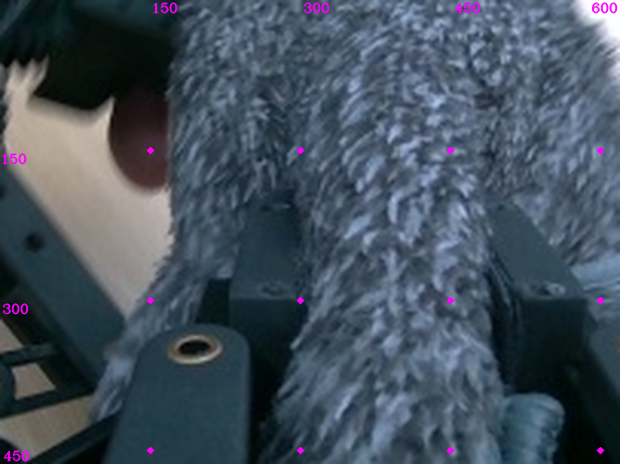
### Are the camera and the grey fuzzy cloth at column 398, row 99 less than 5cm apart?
no

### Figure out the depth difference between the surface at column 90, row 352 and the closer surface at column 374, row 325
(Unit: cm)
approx. 4.5cm

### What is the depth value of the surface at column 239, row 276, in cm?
approx. 7.8cm

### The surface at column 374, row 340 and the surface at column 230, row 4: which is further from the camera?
the surface at column 230, row 4

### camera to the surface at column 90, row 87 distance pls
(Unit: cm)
approx. 14.8cm

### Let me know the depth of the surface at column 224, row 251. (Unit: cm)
approx. 9.1cm

